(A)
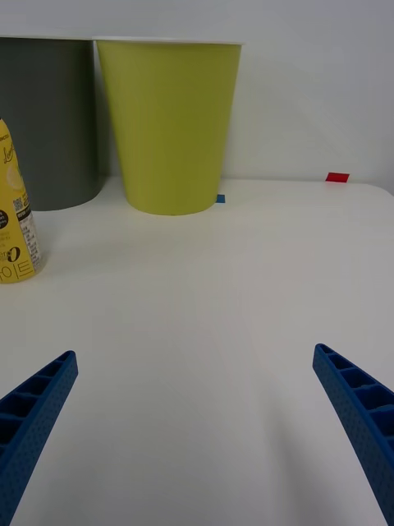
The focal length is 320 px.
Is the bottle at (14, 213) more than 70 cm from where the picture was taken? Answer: no
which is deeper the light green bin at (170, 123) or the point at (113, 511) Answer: light green bin at (170, 123)
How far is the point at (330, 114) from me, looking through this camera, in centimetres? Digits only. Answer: 58.4
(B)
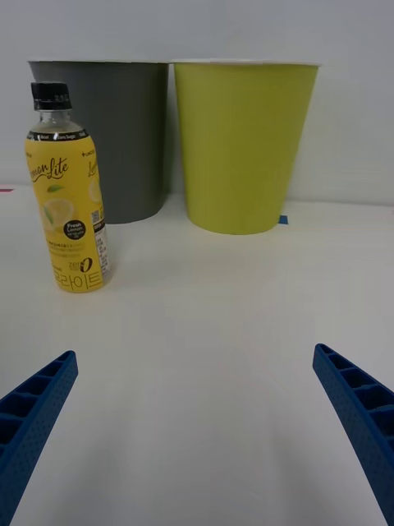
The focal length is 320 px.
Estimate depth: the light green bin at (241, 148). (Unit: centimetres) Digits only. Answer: 41.9
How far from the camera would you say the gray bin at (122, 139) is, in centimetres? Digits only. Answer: 45.0
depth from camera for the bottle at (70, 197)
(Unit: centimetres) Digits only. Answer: 30.0
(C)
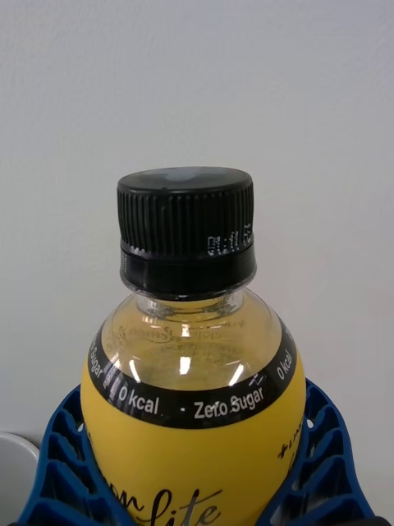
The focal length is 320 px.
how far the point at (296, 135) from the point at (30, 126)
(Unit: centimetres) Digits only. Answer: 17.3
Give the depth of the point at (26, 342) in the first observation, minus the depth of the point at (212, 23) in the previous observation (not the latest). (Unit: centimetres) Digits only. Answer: -22.6
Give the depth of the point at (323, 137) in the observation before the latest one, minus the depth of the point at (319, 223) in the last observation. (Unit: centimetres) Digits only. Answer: 36.8
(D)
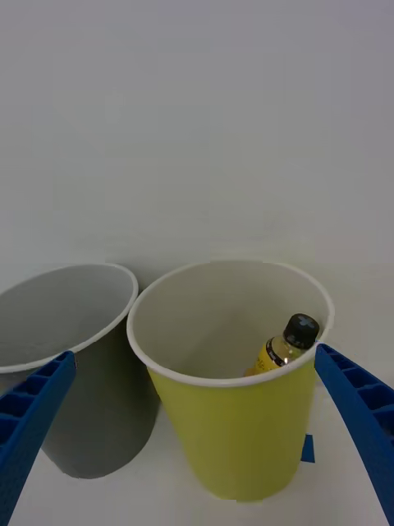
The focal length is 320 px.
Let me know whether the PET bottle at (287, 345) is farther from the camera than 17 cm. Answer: yes
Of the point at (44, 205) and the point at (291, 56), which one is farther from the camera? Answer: point at (44, 205)
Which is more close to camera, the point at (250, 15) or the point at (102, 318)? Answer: point at (250, 15)
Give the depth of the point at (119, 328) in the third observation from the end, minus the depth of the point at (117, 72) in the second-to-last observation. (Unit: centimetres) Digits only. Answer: 10.8
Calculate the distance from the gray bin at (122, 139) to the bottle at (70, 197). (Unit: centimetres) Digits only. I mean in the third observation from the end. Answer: 18.7
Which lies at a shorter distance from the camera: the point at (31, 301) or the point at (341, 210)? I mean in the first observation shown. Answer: point at (31, 301)
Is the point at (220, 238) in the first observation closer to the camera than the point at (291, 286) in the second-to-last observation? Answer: no
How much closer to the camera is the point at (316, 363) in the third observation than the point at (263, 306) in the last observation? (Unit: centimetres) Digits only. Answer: 18.4
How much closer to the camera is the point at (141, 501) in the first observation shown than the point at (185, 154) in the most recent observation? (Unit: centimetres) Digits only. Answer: 19.0
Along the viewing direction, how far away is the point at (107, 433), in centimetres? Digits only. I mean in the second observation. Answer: 22.0
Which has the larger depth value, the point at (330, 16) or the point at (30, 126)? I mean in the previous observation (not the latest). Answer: point at (30, 126)
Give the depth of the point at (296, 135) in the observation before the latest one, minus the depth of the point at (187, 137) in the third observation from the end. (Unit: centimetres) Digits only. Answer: -25.9
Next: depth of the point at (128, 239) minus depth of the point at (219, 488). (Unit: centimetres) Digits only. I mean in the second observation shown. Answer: 28.1
